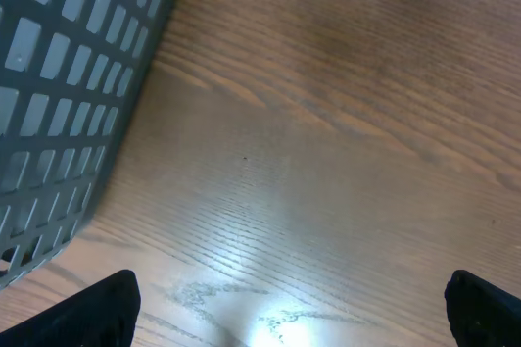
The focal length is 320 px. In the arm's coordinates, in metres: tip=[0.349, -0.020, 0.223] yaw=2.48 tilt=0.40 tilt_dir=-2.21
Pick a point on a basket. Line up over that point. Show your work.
Basket: at (42, 127)
Where the gripper would land: (290, 196)
Error right in the picture ~ -0.154 m
Error up in the picture ~ 0.056 m
Picture right, in the arm's axes = (cos(yaw), sin(yaw)) = (cos(2.48), sin(2.48)) = (-0.789, 0.614)
Picture up, in the arm's axes = (-sin(yaw), cos(yaw)) = (-0.614, -0.789)
Move = error right * picture right + error up * picture up = -0.154 * (-0.789, 0.614) + 0.056 * (-0.614, -0.789) = (0.087, -0.139) m
New position = tip + move = (0.349, -0.020) + (0.087, -0.139) = (0.436, -0.159) m
Length of the move = sqrt(0.087**2 + (-0.139)**2) = 0.164 m
Lined up to begin with (within 0.02 m)? 0.164 >= 0.02, so no
